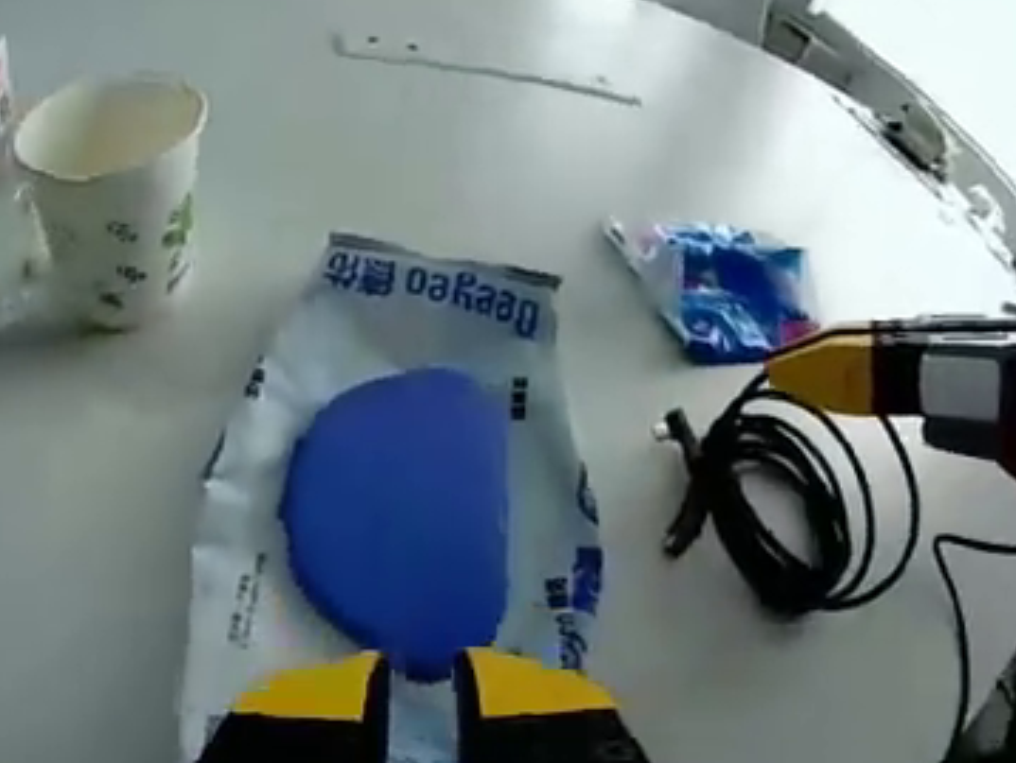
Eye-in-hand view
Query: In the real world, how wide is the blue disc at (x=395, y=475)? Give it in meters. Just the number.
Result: 0.071
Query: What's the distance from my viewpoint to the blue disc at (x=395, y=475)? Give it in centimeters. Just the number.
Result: 19.3
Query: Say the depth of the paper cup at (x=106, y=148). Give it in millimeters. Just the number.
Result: 191
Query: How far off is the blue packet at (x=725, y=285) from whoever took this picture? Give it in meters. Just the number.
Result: 0.317
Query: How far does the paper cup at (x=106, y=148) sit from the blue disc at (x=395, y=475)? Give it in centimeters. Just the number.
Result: 16.2
